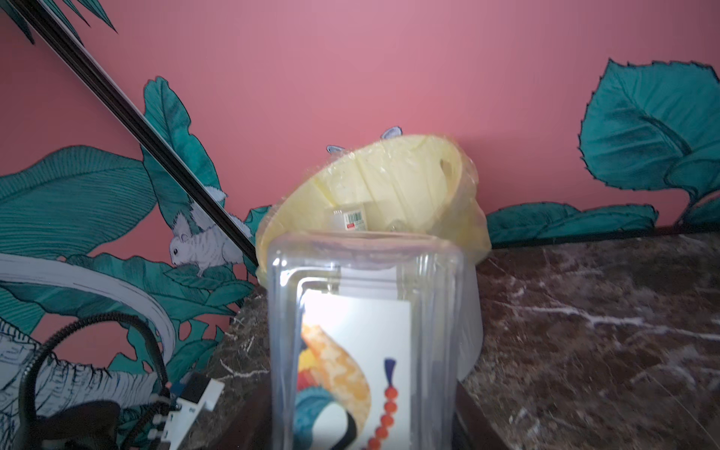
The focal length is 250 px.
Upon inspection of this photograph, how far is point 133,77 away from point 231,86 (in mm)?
268

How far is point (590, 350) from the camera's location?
34.7 centimetres

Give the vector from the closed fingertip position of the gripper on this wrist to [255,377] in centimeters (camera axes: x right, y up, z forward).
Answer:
(-22.7, -25.4, 47.0)

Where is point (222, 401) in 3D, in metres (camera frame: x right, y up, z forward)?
(-0.296, -0.350, 0.557)

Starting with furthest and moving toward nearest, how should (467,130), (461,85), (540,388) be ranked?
(467,130)
(461,85)
(540,388)

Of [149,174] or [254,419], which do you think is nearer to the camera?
[254,419]

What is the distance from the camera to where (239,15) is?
43.9cm

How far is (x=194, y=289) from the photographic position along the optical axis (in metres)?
0.719

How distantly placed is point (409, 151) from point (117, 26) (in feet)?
2.132

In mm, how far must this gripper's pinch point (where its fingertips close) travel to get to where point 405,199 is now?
354

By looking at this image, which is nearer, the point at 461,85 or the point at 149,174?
the point at 461,85

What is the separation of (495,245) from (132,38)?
2.827ft

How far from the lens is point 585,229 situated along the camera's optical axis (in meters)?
0.483

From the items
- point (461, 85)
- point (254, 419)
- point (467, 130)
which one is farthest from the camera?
point (467, 130)

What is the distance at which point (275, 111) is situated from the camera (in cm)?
53.5

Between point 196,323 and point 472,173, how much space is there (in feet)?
2.586

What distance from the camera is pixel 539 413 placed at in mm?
326

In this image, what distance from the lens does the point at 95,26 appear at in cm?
52.8

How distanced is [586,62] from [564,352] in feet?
1.229

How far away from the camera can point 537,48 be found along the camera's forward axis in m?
0.348

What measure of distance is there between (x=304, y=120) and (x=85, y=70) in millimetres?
519

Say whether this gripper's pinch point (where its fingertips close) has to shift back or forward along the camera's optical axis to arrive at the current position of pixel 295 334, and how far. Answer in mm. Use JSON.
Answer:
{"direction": "back", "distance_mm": 32}

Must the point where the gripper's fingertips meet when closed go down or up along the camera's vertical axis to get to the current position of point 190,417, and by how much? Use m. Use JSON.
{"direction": "down", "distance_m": 0.164}

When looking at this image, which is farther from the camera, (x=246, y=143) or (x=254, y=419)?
(x=246, y=143)

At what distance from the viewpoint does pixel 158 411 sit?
12.43 inches

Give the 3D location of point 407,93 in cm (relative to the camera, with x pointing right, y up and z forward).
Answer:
(8.7, 22.2, 43.6)

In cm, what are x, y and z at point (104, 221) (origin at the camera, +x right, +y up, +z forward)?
(-57.4, 2.1, 57.4)
